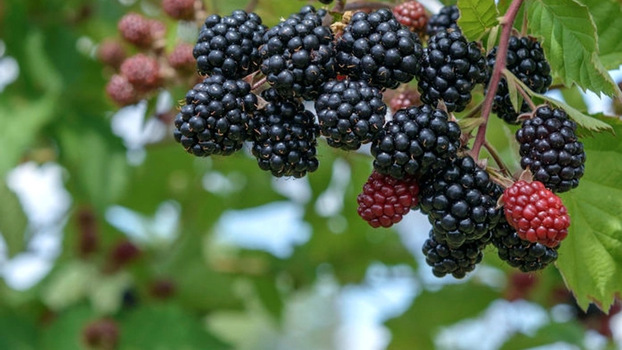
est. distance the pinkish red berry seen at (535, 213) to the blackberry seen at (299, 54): 7.0 centimeters
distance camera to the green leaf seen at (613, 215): 35.9 centimeters
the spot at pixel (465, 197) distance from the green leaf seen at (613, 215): 6.3 centimeters
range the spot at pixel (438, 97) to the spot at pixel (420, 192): 2.5 centimeters
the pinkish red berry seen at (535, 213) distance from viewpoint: 31.0 centimeters
